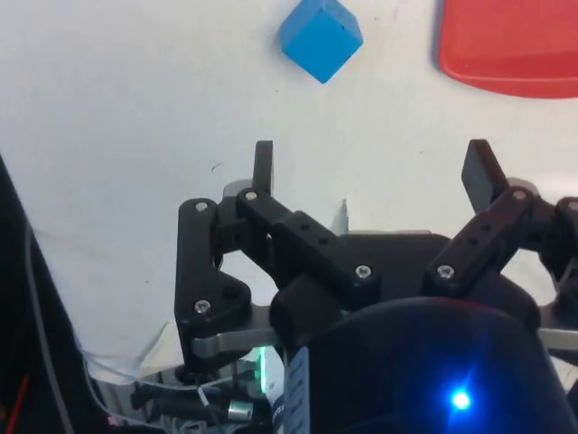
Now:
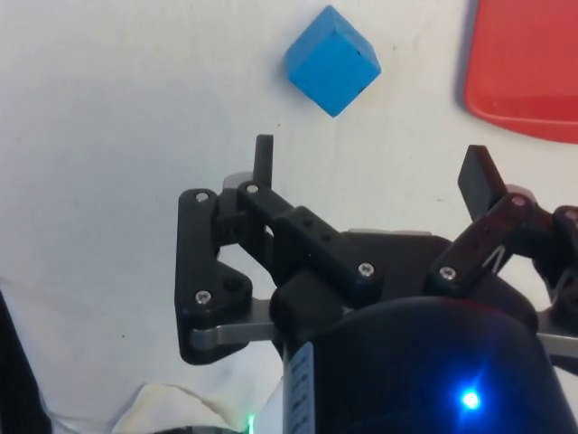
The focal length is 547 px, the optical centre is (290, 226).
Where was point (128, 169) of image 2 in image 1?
[145, 134]
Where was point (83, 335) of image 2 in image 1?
[112, 282]
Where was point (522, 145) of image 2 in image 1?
[493, 100]
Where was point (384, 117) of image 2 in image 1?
[369, 81]
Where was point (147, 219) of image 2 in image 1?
[164, 178]
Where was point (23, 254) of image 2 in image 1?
[56, 212]
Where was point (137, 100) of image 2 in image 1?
[151, 73]
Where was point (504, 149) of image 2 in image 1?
[477, 105]
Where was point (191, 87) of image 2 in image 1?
[197, 60]
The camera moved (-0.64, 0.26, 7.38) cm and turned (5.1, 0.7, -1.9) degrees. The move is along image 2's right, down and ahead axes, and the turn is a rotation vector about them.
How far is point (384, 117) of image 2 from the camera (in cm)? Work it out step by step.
In image 1: (369, 81)
Lens distortion: small
Without the rotation = (369, 81) rotated by (-5.1, -0.7, 1.9) degrees = (365, 135)
Parallax in x = 365 - 384 = -19 px
Pixels from centre = 365 - 290 = 75 px
Depth = (focal length * move right - pixels from centre * move ahead) / parallax = (547 * (-0.64) - 75 * 7.38) / (-19) = (-350.08 - 553.5) / (-19) = -903.58 / (-19) = 47.6 cm
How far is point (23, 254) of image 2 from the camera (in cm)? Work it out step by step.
In image 1: (56, 212)
Lens distortion: small
Without the rotation = (56, 212) rotated by (-5.1, -0.7, 1.9) degrees = (48, 253)
Parallax in x = 48 - 23 = 25 px
Pixels from centre = 48 - 290 = -242 px
Depth = (focal length * move right - pixels from centre * move ahead) / parallax = (547 * (-0.64) - (-242) * 7.38) / 25 = (-350.08 - (-1785.96)) / 25 = 1435.88 / 25 = 57.4 cm
